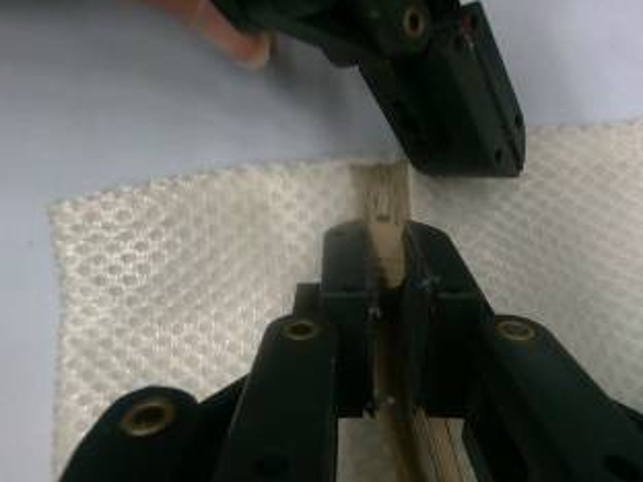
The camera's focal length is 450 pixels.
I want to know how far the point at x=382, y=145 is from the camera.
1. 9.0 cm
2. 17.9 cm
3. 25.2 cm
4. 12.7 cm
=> 4
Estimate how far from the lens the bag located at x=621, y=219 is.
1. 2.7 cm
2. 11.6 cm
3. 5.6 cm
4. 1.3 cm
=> 2
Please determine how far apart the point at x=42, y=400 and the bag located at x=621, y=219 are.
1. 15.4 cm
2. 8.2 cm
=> 1
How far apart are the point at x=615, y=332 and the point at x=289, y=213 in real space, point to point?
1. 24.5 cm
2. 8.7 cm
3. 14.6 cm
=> 2
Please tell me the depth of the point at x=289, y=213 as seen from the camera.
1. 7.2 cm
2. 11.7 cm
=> 2
